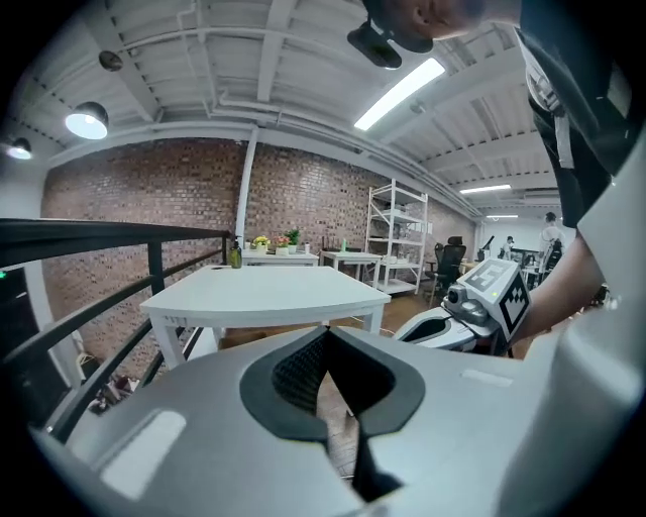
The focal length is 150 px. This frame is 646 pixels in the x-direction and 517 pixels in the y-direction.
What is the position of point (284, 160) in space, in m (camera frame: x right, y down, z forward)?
(-0.637, -1.505, 2.103)

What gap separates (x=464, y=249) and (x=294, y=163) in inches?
122.82

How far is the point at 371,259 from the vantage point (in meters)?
2.048

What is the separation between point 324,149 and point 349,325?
264.0 centimetres

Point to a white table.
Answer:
[262,294]

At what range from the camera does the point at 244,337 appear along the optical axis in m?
0.804

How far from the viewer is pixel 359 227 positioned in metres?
2.662

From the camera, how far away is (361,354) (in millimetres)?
72

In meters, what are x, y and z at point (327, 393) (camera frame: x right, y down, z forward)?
(0.015, 0.813, 0.724)

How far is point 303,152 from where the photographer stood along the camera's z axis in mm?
2194

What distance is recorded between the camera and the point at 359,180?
2586 mm

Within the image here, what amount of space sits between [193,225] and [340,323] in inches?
93.27

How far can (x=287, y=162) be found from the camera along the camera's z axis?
6.967ft

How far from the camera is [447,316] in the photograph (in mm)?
181
